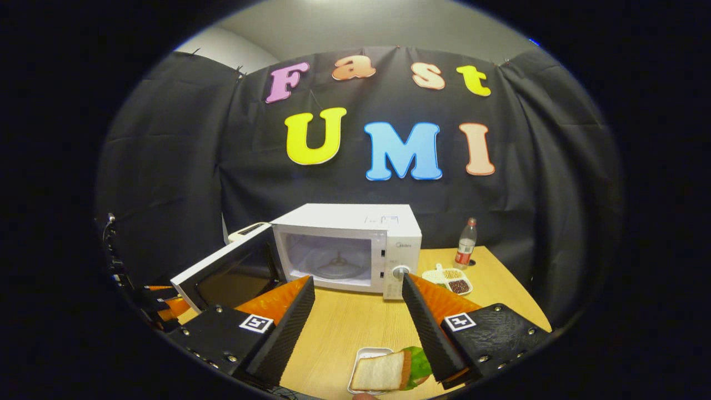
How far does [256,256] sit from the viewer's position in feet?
1.187

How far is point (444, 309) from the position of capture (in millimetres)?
82

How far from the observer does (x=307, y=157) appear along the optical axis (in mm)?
778

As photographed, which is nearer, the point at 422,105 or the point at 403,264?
the point at 403,264

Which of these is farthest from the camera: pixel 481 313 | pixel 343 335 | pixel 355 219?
pixel 355 219

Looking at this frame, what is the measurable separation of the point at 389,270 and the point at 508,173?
776mm

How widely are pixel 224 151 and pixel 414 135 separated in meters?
1.108

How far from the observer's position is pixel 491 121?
1.991 feet

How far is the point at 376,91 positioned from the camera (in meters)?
0.689

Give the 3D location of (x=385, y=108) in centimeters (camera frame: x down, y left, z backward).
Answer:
(-49.2, -12.9, -69.8)

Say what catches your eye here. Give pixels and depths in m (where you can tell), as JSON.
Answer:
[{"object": "white microwave", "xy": [355, 244]}, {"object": "wooden table", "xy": [344, 328], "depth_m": 0.321}, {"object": "bottle", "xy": [465, 244], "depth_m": 0.513}, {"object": "divided dish", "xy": [450, 278], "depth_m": 0.482}]

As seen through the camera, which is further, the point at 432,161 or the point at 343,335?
the point at 432,161

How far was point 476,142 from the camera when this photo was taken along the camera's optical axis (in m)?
0.646

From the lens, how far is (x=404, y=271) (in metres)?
0.381

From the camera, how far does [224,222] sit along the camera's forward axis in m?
0.863

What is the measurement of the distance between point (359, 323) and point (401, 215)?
36.4 cm

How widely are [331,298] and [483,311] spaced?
469mm

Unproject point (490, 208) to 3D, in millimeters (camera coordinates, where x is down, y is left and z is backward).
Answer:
(26, -624, -664)
